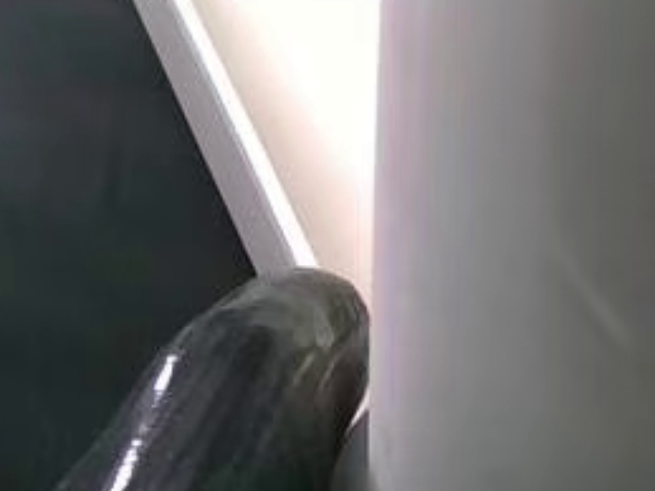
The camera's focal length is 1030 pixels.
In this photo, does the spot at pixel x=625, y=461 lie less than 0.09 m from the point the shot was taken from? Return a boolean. true
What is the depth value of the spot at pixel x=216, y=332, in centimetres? 7.5
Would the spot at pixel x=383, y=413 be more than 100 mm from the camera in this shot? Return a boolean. false
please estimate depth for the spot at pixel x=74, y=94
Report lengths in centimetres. 20.7
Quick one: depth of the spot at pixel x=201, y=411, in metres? 0.068
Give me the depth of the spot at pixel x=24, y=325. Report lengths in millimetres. 181
